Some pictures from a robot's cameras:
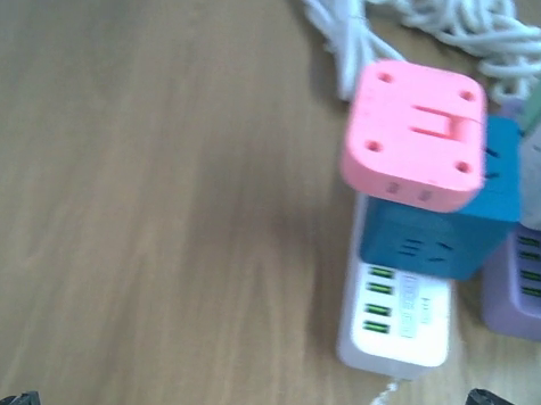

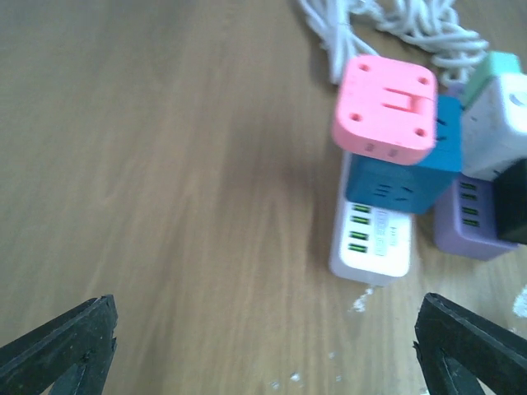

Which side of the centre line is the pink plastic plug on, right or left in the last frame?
Right.
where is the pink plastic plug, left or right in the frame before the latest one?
Right.
